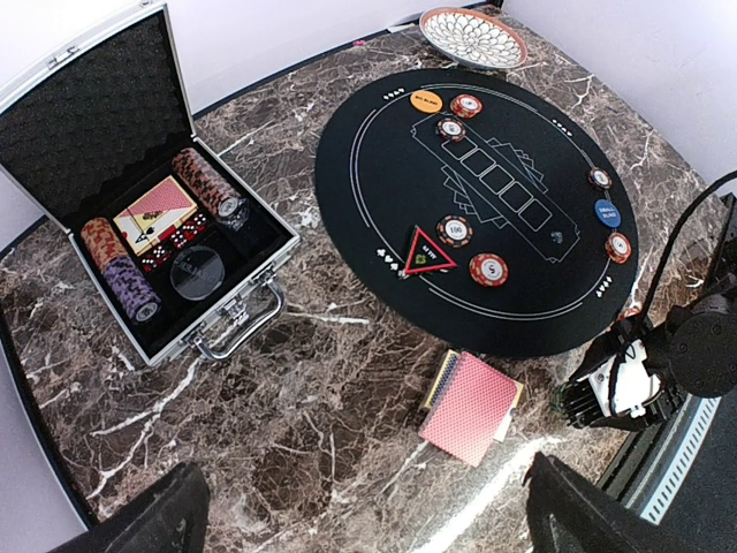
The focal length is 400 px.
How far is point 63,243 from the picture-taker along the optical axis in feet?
1.357

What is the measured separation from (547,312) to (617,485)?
0.762 ft

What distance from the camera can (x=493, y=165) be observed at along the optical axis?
51.4 centimetres

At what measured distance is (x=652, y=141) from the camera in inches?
23.80

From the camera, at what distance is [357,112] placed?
53.3cm

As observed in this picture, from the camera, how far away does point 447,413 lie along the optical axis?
345 millimetres

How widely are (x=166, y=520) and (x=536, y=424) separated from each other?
0.402 meters

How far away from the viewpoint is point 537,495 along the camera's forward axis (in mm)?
85

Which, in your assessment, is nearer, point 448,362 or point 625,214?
point 448,362

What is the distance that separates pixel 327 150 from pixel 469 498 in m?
0.444

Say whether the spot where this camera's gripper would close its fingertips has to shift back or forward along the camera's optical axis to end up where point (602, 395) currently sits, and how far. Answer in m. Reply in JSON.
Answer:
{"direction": "forward", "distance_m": 0.154}

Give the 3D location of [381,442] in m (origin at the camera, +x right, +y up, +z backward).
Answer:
(0.023, -0.160, -0.362)

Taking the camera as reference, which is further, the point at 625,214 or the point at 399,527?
the point at 625,214

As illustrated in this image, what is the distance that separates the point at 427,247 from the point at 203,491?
0.389 metres

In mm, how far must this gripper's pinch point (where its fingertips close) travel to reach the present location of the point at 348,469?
288

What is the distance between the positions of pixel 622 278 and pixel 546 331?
0.532 feet

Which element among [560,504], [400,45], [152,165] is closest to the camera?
[560,504]

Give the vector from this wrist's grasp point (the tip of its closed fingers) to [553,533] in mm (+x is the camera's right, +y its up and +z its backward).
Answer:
(46, -9, 17)

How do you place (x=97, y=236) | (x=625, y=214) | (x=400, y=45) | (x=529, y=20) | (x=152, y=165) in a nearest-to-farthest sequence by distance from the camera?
(x=97, y=236), (x=152, y=165), (x=625, y=214), (x=400, y=45), (x=529, y=20)

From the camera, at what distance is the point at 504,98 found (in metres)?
0.582

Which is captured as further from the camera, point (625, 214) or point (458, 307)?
point (625, 214)

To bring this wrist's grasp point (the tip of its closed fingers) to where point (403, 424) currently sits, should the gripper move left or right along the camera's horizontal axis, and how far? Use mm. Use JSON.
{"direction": "right", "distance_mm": 42}

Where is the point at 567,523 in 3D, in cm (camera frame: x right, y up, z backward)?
(4.7, -5.6, -6.9)

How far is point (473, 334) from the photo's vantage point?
41.3cm

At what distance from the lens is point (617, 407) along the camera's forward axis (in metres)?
0.245

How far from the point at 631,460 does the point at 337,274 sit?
42.3 centimetres

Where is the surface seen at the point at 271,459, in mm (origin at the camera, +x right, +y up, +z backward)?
(-84, -174, -347)
